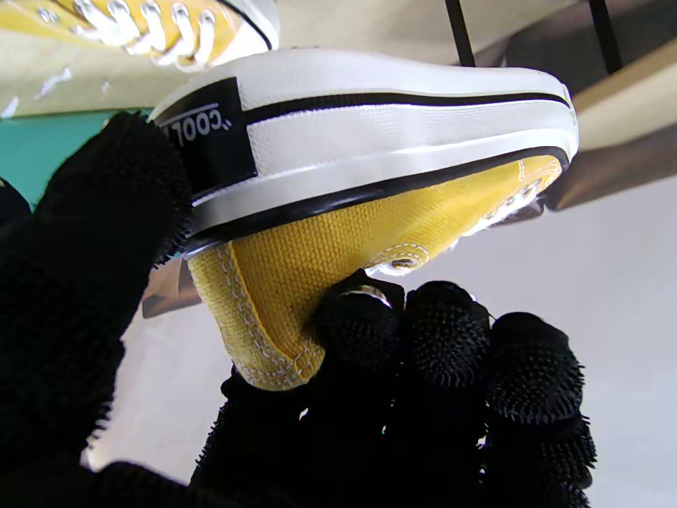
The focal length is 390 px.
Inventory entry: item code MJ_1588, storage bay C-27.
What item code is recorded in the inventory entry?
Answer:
MJ_1588
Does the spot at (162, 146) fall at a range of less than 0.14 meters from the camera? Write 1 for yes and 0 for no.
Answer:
1
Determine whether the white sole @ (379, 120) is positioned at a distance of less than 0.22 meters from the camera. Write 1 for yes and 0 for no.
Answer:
1
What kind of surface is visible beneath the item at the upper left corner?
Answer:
A plain beige surface
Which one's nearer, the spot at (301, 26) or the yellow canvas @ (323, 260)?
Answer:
yellow canvas @ (323, 260)
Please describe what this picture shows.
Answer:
A yellow canvas shoe with a white sole is held upside down by black, textured gripper fingers, with another yellow shoe partly visible at the top left.
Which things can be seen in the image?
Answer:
Two yellow shoes, black textured fingers and a green object are visible.
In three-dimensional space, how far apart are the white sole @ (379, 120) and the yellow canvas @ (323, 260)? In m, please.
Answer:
0.036
